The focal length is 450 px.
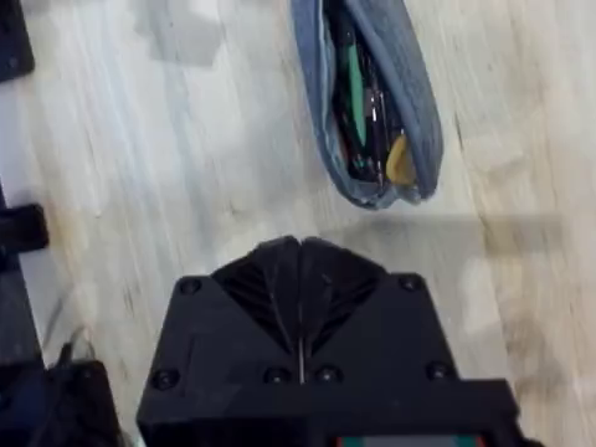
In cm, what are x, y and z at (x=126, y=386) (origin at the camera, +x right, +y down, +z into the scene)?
(-17.2, 16.4, 45.7)

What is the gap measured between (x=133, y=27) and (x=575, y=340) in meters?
0.48

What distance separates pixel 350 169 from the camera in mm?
376

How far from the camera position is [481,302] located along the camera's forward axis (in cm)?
38.7

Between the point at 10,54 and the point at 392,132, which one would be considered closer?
the point at 392,132

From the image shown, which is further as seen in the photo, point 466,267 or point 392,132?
point 466,267

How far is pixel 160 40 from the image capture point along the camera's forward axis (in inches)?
16.62

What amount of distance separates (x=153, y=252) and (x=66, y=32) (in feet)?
0.76

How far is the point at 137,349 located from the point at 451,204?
328mm

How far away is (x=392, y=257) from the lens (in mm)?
398

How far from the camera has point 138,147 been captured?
434 mm

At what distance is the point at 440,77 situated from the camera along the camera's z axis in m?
0.38

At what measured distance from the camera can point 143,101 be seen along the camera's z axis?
0.43 meters

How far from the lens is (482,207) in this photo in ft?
1.25

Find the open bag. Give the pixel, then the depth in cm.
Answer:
(373, 106), 36.2 cm

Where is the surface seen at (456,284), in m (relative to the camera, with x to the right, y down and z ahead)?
(0.135, 0.053, 0.389)

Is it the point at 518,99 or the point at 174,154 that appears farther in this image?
the point at 174,154

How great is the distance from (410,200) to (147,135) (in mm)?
252
